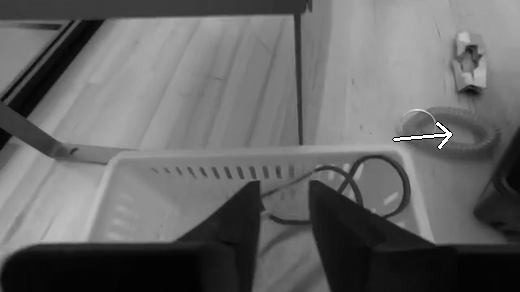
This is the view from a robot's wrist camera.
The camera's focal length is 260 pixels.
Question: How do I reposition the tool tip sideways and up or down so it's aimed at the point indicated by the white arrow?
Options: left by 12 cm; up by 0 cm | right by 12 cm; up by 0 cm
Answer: right by 12 cm; up by 0 cm

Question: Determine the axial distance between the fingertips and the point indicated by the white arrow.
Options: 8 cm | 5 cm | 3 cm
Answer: 8 cm

